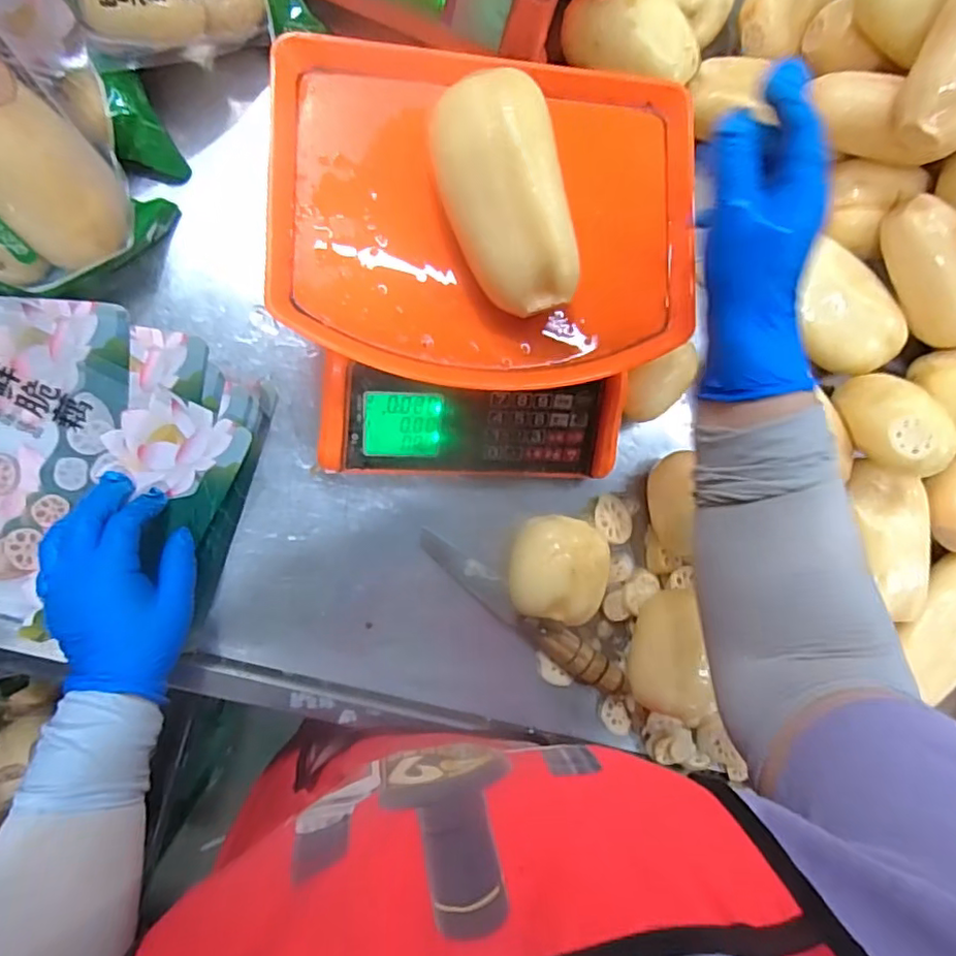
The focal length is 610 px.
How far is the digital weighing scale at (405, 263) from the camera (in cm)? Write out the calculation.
Edges: (477, 55), (477, 476)
Physical size across the view ≈ 30.9 cm
Size in the image = 476 − 55 = 421 px
Depth = focal length × physical size / size in the image = 610 × 30.9 / 421 = 44.8 cm
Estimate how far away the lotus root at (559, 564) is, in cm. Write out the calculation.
Edges: (563, 515), (564, 625)
Physical size across the view ≈ 8.8 cm
Size in the image = √((564 − 563)² + (625 − 515)²) = 110 px
Depth = focal length × physical size / size in the image = 610 × 8.8 / 110 = 48.8 cm
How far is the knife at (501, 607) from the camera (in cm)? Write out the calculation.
Edges: (419, 540), (625, 693)
Physical size across the view ≈ 21.2 cm
Size in the image = √((625 − 419)² + (693 − 540)²) = 257 px
Depth = focal length × physical size / size in the image = 610 × 21.2 / 257 = 50.3 cm
